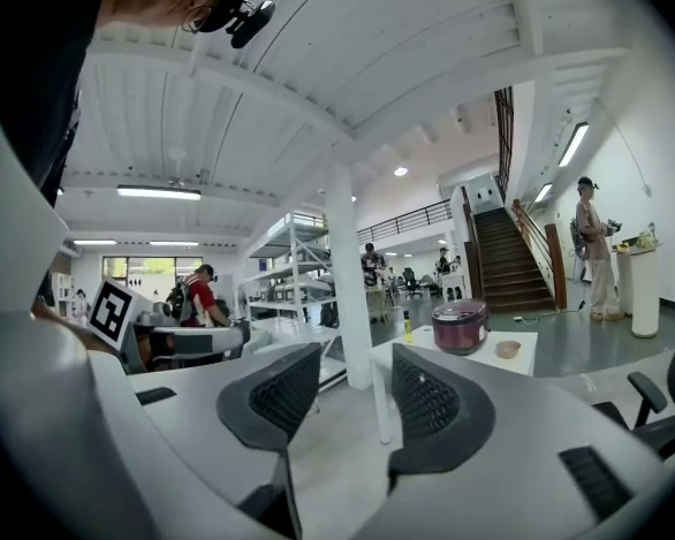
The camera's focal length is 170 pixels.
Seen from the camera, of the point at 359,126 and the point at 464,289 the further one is the point at 464,289.
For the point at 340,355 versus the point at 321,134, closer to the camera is the point at 321,134.
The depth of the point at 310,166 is 7.3 feet.
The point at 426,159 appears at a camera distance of 20.2 feet.
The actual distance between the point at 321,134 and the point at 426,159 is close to 22.5 feet.
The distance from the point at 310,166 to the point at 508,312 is 12.5 feet.
